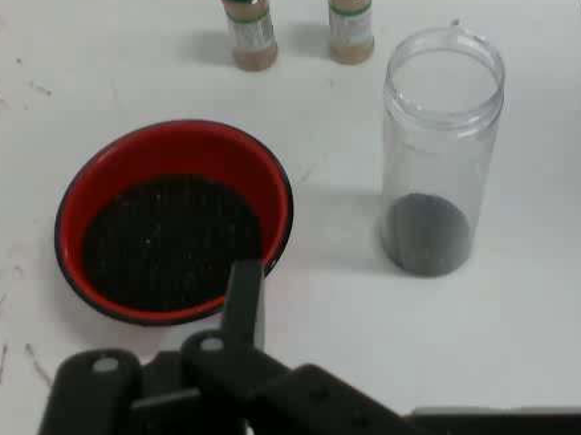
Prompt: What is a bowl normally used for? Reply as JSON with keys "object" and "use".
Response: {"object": "bowl", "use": "holding food or other contents"}

Prompt: how far away is the point at (536, 179) from the white table seen at (85, 36)
In centimeters, please. Return JSON.
Response: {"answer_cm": 39.6}

Prompt: Estimate depth: the point at (224, 223). In centimeters, please. Return JSON.
Response: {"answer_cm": 55.6}

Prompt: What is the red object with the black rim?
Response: A bowl

Prompt: The point at (536, 179) — depth, in centimeters? Return JSON.
Response: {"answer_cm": 58.1}

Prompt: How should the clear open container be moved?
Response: Keep it upright to avoid spilling

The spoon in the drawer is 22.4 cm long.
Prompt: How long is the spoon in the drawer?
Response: The spoon in the drawer is 22.4 cm long.

Prompt: Which of the point at (495, 391) and the white table seen at (85, 36) is the camera farther from? Return JSON.
Response: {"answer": "white table seen at (85, 36)"}

